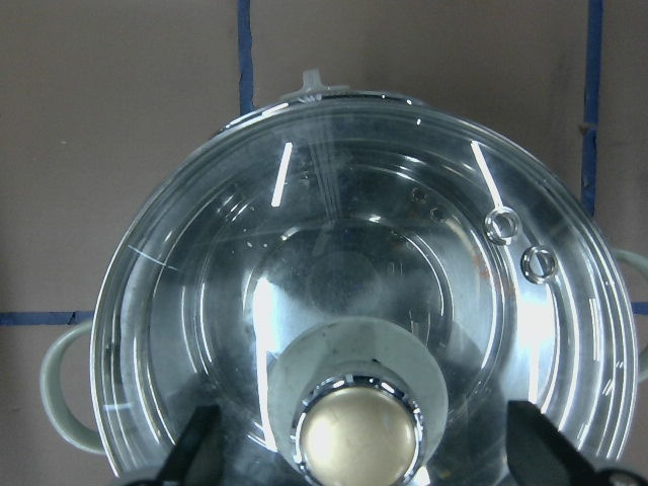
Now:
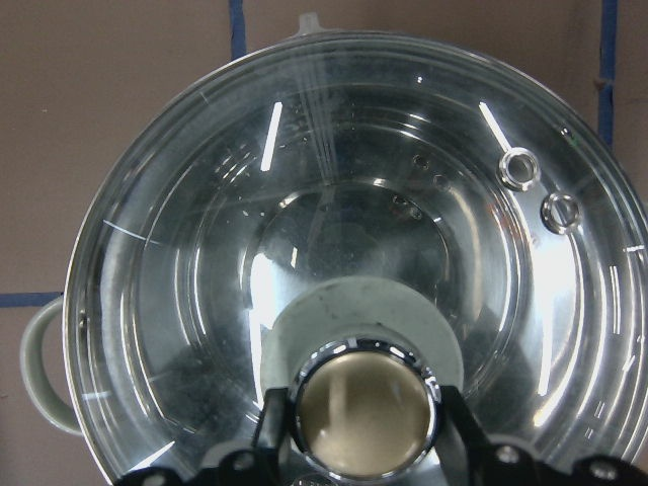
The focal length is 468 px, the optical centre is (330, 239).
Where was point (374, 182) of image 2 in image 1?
[371, 219]
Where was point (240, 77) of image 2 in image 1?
[247, 132]
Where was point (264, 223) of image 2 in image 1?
[267, 253]
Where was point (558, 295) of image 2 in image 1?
[535, 331]
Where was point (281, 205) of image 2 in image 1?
[283, 237]
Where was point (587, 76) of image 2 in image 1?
[572, 120]
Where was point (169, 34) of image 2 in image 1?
[182, 75]
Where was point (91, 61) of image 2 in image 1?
[109, 98]
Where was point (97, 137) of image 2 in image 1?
[112, 168]
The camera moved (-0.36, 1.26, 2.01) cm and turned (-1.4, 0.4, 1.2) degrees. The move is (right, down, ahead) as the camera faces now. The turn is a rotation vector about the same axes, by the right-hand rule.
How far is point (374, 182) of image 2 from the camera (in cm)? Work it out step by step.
Same point in image 1: (371, 219)
Lens distortion: small
Without the rotation = (371, 219) rotated by (1.4, -0.4, -1.2) degrees = (367, 207)
Parallax in y = 207 − 182 = 25 px
Pixels from centre = 207 − 239 = -32 px
Depth = (focal length × move down − pixels from centre × move ahead) / parallax = (468 × 1.26 − (-32) × 2.01) / 25 = (589.68 − (-64.32)) / 25 = 654 / 25 = 26.2 cm
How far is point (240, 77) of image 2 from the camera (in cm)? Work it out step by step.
Same point in image 1: (247, 132)
Lens distortion: small
Without the rotation = (247, 132) rotated by (1.4, -0.4, -1.2) degrees = (241, 122)
Parallax in y = 122 − 77 = 45 px
Pixels from centre = 122 − 239 = -117 px
Depth = (focal length × move down − pixels from centre × move ahead) / parallax = (468 × 1.26 − (-117) × 2.01) / 45 = (589.68 − (-235.17)) / 45 = 824.85 / 45 = 18.3 cm
